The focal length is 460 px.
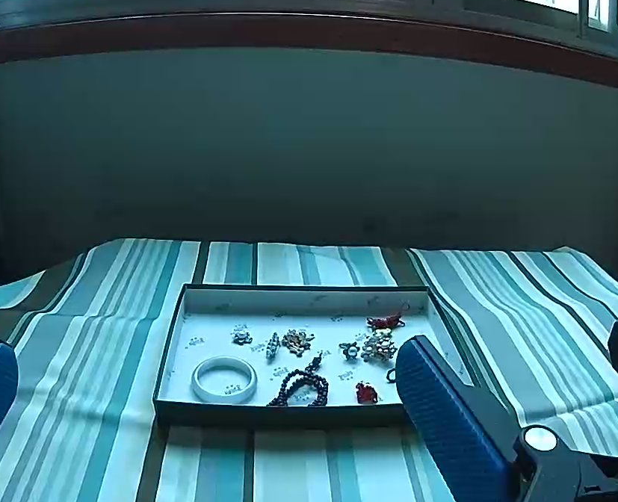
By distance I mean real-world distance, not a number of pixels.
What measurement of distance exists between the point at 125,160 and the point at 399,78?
2.025 ft

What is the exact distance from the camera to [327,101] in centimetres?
92.1

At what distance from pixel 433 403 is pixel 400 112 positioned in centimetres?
92.7

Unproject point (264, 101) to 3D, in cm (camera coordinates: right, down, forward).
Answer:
(-8.4, -30.4, 90.5)

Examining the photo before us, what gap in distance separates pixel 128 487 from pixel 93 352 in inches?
7.74

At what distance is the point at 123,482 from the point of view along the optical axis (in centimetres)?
34.5

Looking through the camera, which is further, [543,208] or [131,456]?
[543,208]

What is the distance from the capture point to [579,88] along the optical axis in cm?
96.8

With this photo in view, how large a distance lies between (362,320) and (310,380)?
0.466 ft

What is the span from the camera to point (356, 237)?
1078 millimetres

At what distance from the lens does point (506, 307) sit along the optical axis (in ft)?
2.17

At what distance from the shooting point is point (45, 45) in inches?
30.58

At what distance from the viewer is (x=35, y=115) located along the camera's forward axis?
84.5cm

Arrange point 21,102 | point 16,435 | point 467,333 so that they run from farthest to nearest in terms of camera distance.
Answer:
point 21,102 → point 467,333 → point 16,435

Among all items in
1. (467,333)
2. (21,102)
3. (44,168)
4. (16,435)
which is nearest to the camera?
(16,435)

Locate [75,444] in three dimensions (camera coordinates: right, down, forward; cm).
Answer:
(-21.0, 19.0, 36.9)

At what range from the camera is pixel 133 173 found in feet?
3.09

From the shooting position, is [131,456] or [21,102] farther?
[21,102]

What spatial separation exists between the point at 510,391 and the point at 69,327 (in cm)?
54.5

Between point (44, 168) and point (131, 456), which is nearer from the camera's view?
point (131, 456)

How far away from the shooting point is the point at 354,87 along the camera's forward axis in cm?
91.3

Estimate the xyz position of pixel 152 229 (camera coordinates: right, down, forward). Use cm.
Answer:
(-35.6, -4.7, 100.8)

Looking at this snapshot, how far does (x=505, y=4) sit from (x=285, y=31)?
0.63 m
